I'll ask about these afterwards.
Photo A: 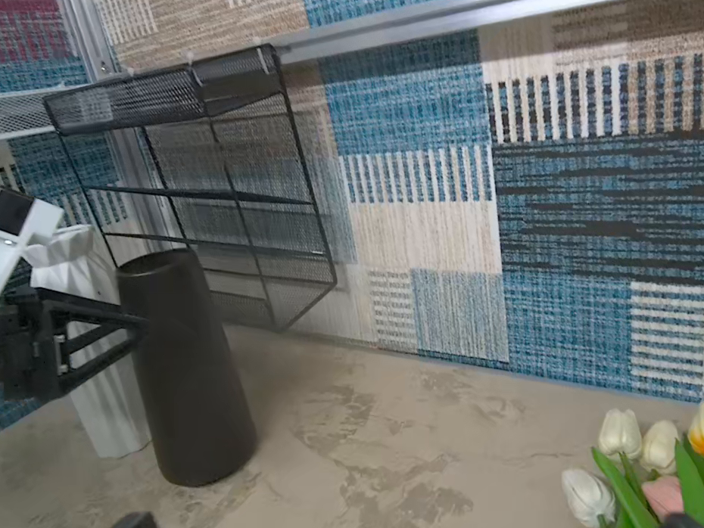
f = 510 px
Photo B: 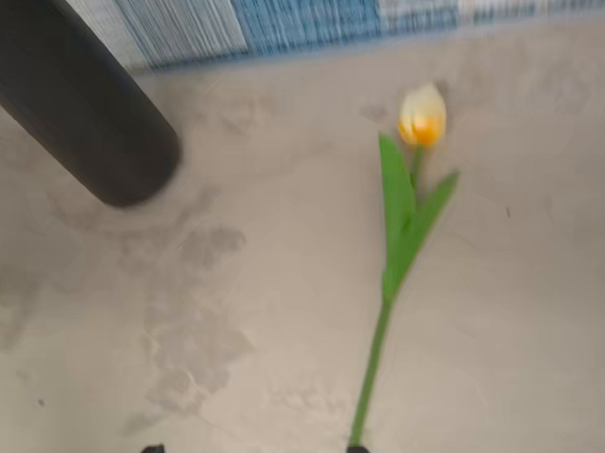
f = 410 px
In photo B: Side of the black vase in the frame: left.
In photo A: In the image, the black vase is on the left.
